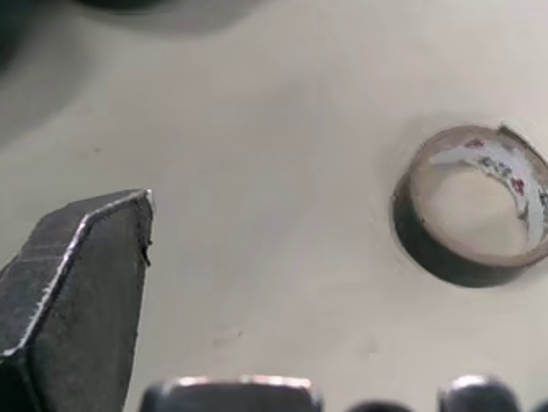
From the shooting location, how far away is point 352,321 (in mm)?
178

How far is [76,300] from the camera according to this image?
70mm

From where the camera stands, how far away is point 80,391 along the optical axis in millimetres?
70

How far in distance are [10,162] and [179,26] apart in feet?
0.230

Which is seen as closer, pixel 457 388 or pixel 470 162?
pixel 457 388

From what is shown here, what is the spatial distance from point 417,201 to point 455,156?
0.023 metres

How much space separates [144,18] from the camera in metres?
0.211

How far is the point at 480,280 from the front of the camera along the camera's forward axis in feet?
0.626

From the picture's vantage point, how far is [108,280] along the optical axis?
0.081 metres

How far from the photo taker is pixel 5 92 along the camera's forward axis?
190mm

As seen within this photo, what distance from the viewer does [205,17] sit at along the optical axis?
0.709 feet

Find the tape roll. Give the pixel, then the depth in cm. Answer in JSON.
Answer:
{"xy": [478, 203], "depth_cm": 19.8}

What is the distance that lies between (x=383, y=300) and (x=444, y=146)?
0.053 meters

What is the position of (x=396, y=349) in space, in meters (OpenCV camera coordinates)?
(0.034, 0.039, 0.177)

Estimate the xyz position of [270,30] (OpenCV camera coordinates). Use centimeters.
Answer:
(-0.1, -6.0, 21.9)

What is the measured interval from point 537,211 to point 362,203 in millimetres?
58
